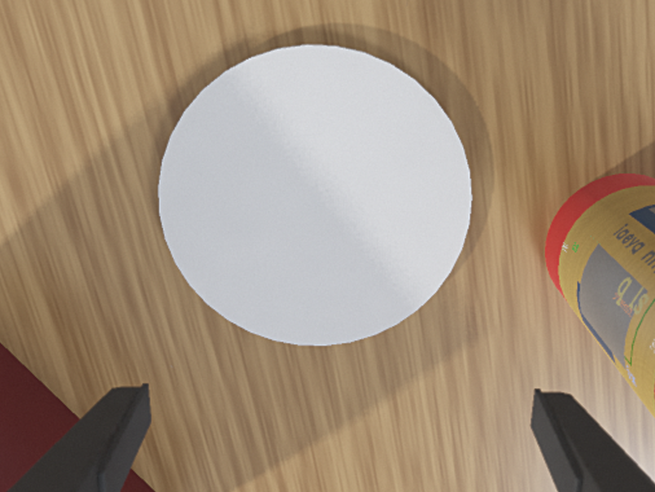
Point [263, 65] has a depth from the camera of 0.211 meters.
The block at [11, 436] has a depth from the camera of 0.223 meters.
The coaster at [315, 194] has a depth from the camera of 0.224 meters.
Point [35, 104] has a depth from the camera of 0.218 meters.
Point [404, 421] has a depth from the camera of 0.256 meters.
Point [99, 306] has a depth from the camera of 0.241 meters.
